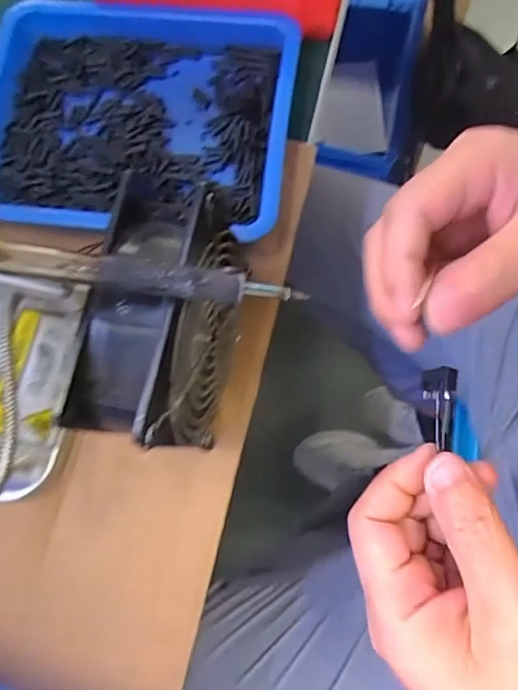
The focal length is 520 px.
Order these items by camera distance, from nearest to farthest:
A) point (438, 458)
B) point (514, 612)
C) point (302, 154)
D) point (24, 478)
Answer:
1. point (514, 612)
2. point (438, 458)
3. point (24, 478)
4. point (302, 154)

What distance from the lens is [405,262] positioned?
7.74 inches

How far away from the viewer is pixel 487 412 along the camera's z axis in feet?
1.546

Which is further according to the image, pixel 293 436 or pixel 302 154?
pixel 293 436

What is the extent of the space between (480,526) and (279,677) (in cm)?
32.2

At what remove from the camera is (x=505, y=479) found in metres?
0.450

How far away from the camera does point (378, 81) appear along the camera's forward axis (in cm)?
108.2

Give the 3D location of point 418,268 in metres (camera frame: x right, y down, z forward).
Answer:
(0.062, -0.030, 0.197)

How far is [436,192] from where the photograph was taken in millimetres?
198

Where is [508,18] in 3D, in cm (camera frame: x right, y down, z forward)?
(28.7, -37.6, 56.1)

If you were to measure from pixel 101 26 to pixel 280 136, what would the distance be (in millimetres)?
159

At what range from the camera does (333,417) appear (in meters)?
1.006

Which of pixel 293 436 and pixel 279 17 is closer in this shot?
pixel 279 17

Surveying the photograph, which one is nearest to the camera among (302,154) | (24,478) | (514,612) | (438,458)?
(514,612)

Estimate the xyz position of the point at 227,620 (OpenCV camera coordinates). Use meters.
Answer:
(-0.026, 0.243, 0.472)

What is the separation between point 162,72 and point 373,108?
32.26 inches

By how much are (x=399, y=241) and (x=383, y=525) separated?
0.391ft

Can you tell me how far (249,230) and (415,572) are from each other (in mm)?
211

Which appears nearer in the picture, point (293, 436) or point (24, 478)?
point (24, 478)

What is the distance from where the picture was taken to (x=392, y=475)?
22.5 centimetres

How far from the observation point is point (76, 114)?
1.242 ft

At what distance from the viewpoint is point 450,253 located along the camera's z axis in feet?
0.794

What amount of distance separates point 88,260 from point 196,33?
0.260 m
